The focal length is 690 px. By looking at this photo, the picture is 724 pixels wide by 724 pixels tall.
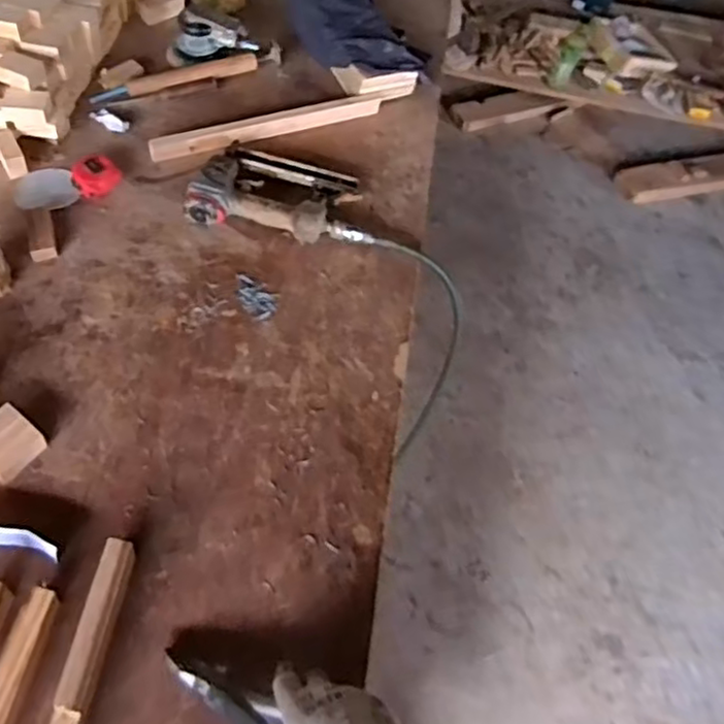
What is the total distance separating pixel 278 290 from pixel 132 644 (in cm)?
45.3

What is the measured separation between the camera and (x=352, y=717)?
59.3 cm

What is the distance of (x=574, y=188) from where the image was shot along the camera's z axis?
7.129 ft

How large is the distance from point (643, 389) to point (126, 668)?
148.0 centimetres

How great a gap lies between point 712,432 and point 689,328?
0.949 ft

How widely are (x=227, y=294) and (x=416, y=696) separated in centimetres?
91.9

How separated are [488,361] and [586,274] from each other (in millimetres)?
405

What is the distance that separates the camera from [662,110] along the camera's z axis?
86.40 inches

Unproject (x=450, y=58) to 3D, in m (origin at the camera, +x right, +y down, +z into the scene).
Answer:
(0.250, -0.932, 2.078)

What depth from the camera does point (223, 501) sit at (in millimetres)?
765

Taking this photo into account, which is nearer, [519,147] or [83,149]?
[83,149]

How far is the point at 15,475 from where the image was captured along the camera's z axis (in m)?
0.721

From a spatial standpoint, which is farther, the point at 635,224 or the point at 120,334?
the point at 635,224

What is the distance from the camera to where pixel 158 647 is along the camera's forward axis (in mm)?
686

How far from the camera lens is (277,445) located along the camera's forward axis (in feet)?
2.640

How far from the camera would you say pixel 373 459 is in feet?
2.696

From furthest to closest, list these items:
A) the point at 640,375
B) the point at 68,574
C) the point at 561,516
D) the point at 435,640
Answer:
the point at 640,375 > the point at 561,516 > the point at 435,640 > the point at 68,574

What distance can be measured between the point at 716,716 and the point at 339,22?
143.9cm

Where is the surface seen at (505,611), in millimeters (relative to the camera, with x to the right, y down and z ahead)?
(261, 480, 1526)

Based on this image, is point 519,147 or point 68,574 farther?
point 519,147

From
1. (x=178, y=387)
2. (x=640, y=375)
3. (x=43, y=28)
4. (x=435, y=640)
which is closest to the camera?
(x=178, y=387)

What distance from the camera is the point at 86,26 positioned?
97.5cm

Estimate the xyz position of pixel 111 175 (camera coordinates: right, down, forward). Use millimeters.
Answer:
(-372, -276, 944)
